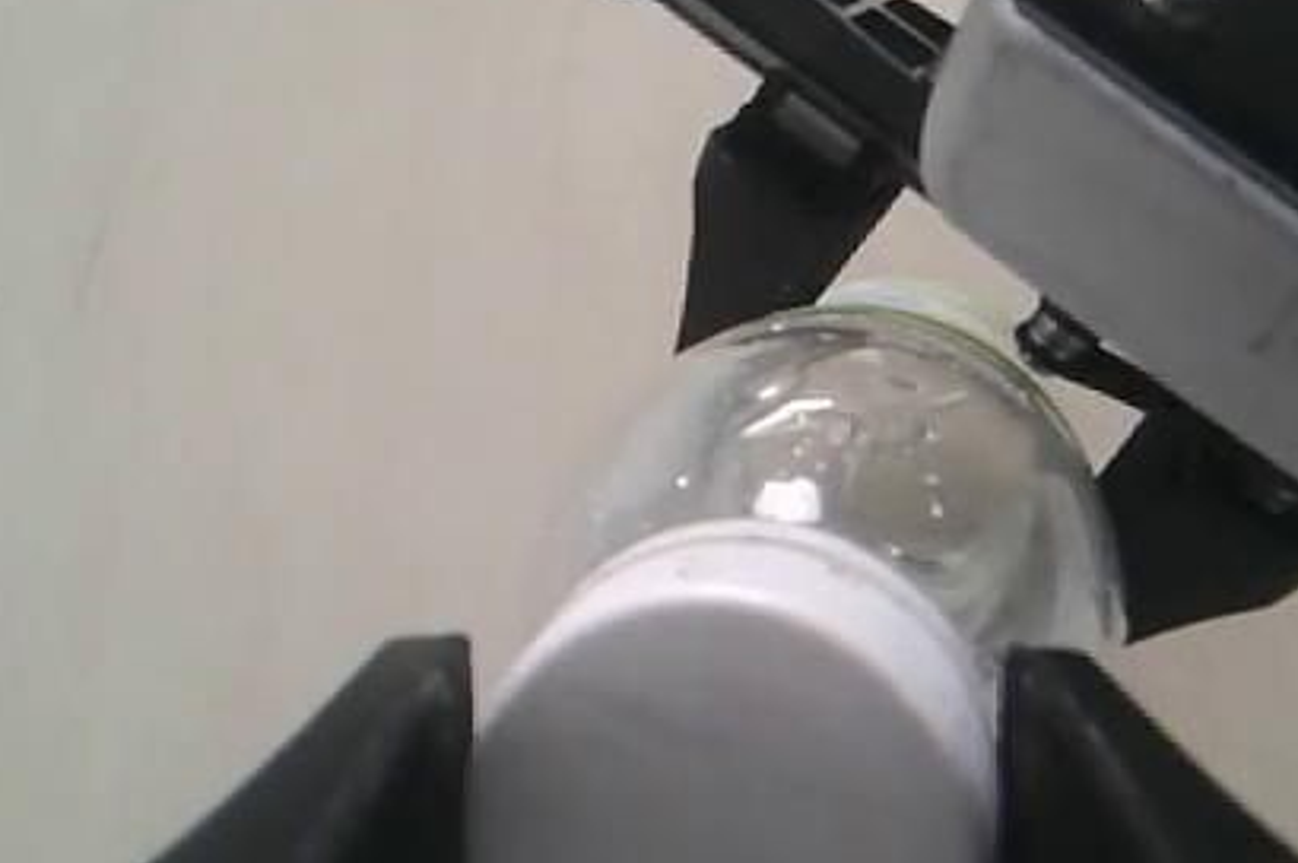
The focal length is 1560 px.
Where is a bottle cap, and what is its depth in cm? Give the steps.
Position in the image: (734, 759)
Edge pixels: (468, 813), (991, 813)
Size in the image = 991 - 468 = 523 px
True size ≈ 3.5 cm
Depth = focal length * true size / size in the image = 1560 * 3.5 / 523 = 10.4 cm
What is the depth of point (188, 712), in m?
0.358
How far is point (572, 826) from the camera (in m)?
0.088
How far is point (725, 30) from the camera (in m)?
0.228
